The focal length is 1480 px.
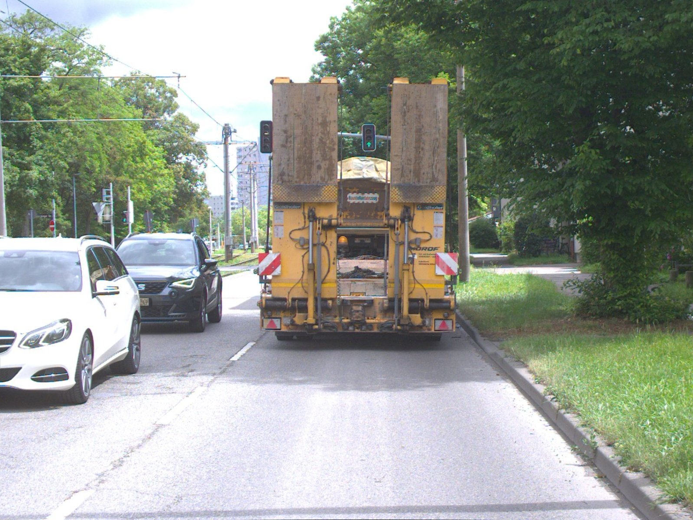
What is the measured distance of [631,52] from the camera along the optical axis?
17373 mm

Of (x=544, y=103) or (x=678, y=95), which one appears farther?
(x=544, y=103)

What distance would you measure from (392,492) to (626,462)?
57.2 inches

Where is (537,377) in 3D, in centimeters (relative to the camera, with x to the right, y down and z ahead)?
(189, 116, 1468)

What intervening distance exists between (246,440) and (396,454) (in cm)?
136

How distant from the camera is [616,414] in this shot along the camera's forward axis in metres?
10.6

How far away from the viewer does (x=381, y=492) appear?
8817mm

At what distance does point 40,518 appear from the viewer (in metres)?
8.11

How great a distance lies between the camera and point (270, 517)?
816cm

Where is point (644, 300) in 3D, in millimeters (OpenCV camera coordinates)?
(4214, 569, 20938)

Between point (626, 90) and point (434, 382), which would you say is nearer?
point (434, 382)

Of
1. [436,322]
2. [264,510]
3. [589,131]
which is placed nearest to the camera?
[264,510]

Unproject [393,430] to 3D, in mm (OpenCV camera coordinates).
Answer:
(372, 1343, 11744)

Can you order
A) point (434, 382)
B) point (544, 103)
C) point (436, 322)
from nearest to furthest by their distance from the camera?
point (434, 382), point (436, 322), point (544, 103)

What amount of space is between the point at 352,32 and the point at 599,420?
199ft

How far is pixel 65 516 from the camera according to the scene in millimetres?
8072

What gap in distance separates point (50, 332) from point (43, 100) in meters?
54.1

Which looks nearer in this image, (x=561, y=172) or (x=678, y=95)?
(x=678, y=95)

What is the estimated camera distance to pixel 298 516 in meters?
8.07

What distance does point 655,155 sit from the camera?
20.1 metres

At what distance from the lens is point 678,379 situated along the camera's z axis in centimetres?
1194

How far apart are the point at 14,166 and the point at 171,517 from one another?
156 ft

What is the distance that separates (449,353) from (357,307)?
144 cm
